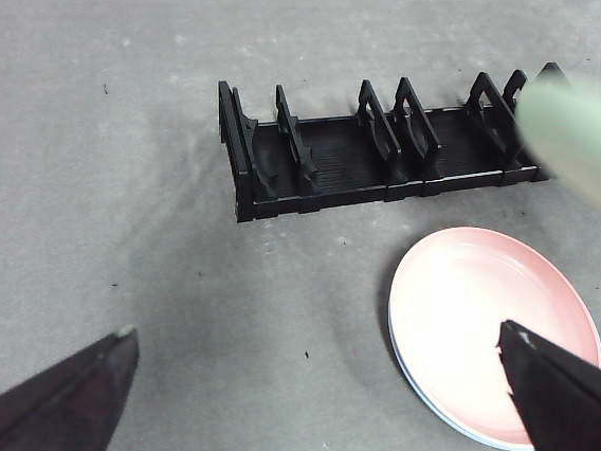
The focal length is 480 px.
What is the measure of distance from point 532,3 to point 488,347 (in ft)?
2.067

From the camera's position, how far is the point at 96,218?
469 millimetres

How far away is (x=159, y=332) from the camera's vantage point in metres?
0.417

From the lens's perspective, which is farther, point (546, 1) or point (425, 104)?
point (546, 1)

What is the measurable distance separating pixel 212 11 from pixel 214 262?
1.267 ft

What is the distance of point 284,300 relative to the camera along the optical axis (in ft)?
1.470

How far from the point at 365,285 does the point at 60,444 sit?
1.275ft

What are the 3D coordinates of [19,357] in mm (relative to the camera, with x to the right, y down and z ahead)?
(-223, 105, 394)

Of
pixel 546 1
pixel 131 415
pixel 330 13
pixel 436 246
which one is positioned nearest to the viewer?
pixel 131 415

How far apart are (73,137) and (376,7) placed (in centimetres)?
46.7

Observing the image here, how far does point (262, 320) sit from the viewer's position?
435 mm

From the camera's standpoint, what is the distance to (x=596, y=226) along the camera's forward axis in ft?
1.787

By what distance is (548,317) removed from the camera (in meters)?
0.455

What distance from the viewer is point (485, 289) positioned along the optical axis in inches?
18.33

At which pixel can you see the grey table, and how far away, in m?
[110, 179], 0.495 m

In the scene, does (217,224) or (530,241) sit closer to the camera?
(217,224)

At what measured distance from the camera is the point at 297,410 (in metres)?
0.397

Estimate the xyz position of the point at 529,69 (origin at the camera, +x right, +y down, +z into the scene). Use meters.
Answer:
(0.333, -0.227, 0.686)
